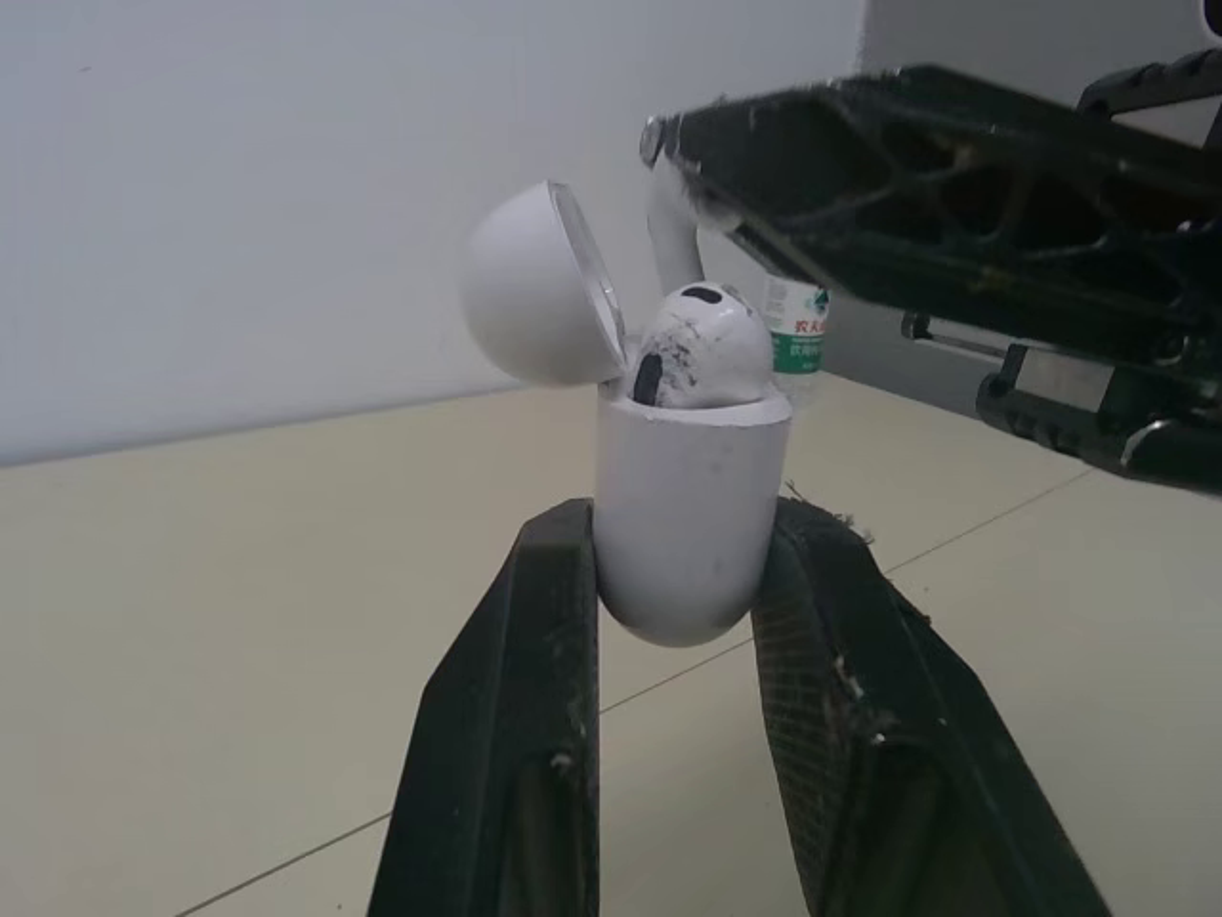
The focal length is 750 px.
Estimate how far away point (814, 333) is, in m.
0.704
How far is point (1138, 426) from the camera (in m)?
0.088
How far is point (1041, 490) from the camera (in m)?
0.569
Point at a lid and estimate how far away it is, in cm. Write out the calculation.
Position in the image: (541, 306)
Opposite edges: (505, 203), (566, 384)
Apparent span = √((566 − 505)² + (384 − 203)²) = 191 px
Physical span ≈ 1.8 cm
Distance from the camera = focal length × physical span / apparent span = 750 × 1.8 / 191 = 7.1 cm
